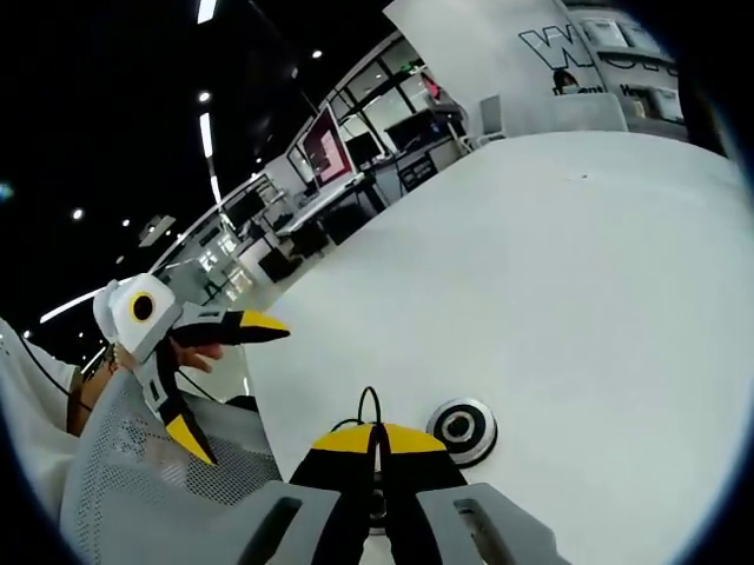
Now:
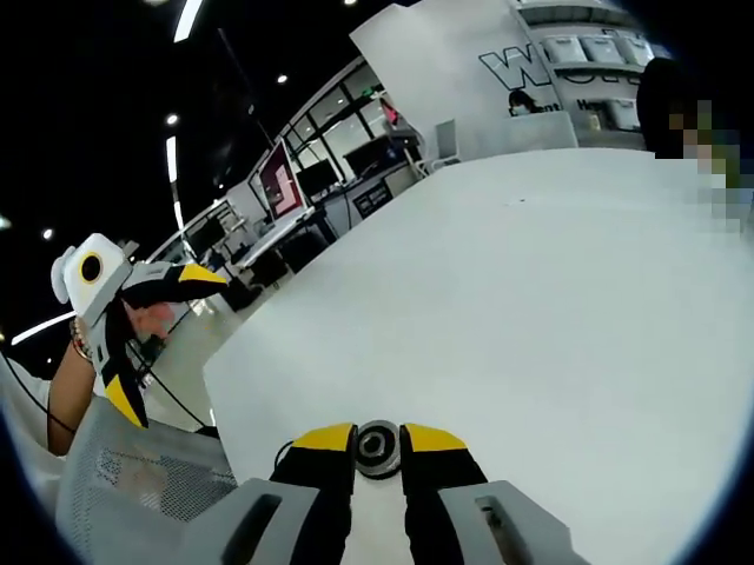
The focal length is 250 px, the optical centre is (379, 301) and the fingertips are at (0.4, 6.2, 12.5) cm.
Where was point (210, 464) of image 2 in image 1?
[245, 440]
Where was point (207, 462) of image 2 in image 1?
[243, 438]
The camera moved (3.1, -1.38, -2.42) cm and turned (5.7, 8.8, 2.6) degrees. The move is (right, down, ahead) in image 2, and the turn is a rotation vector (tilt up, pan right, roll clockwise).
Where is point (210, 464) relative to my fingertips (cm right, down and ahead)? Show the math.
Same point in image 1: (245, 440)
Lens distortion: too large to triangulate
Depth ≈ 20.0 cm
Right of the camera ≈ -20.3 cm
Down from the camera ≈ 19.7 cm
Offset = (right, down, depth) - fingertips = (-20.3, 19.7, 20.0) - (0.4, 6.2, 12.5) = (-20.7, 13.5, 7.5) cm
Would closing now pinch that exact spot? no
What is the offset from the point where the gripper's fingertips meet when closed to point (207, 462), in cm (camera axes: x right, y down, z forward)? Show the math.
Same point in image 1: (243, 438)
Lens distortion: too large to triangulate
Depth ≈ 20.1 cm
Right of the camera ≈ -20.7 cm
Down from the camera ≈ 19.5 cm
Offset = (right, down, depth) - fingertips = (-20.7, 19.5, 20.1) - (0.4, 6.2, 12.5) = (-21.1, 13.3, 7.6) cm
Would closing now pinch that exact spot? no
